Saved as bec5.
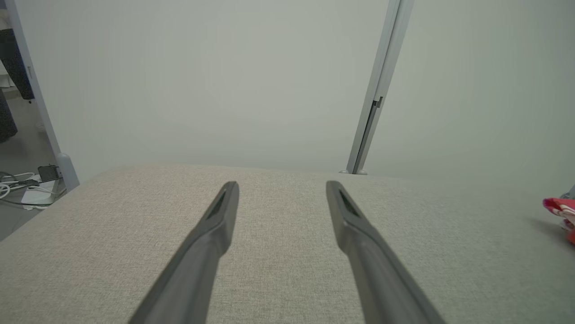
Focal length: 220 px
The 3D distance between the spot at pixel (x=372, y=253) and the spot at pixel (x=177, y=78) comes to 68.7 cm.
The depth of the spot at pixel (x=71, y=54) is 56.0 cm.
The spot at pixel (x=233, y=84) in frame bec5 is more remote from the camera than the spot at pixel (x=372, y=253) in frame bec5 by 56.8 cm.
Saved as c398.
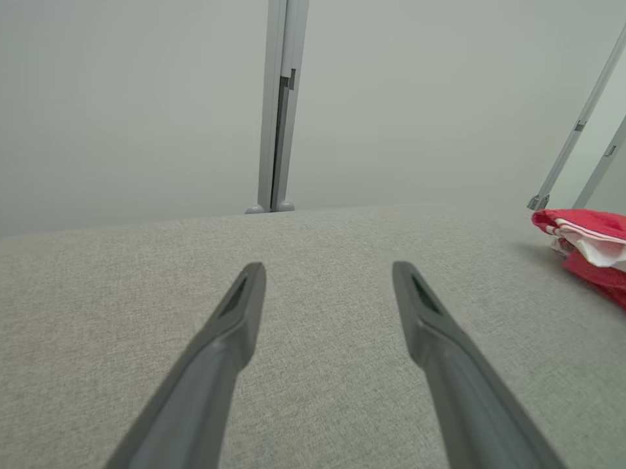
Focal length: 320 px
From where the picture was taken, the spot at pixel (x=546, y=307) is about 27.9 cm away.
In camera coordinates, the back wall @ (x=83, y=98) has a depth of 46.1 cm.
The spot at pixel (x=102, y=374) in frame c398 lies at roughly 17.8 cm from the camera.
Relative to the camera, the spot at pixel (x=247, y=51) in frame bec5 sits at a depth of 60.1 cm.
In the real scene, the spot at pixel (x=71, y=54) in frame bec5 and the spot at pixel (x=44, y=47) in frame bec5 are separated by 7.0 cm, point to point.
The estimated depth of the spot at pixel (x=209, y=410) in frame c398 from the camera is 6.4 cm.
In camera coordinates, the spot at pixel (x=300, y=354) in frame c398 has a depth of 20.2 cm.
